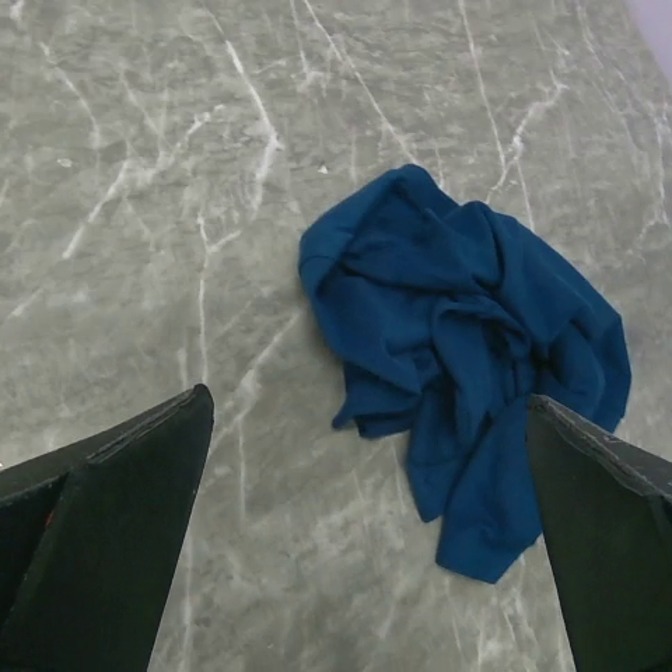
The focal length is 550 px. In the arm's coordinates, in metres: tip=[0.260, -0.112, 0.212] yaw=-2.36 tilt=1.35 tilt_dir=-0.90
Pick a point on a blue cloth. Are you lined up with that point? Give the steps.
Blue cloth: at (451, 314)
Spot straight below the gripper: (223, 504)
Error right in the picture: about 0.115 m
Error up in the picture: about 0.119 m
Picture right, in the arm's axes = (cos(yaw), sin(yaw)) = (cos(-2.36), sin(-2.36)) = (-0.710, -0.704)
Picture up, in the arm's axes = (-sin(yaw), cos(yaw)) = (0.704, -0.710)
Move = error right * picture right + error up * picture up = 0.115 * (-0.710, -0.704) + 0.119 * (0.704, -0.710) = (0.002, -0.165) m
Goal = tip + move = (0.260, -0.112) + (0.002, -0.165) = (0.262, -0.277) m
Length of the move = sqrt(0.002^2 + (-0.165)^2) = 0.165 m
Lined up (within 0.02 m)? 0.165 >= 0.02, so no
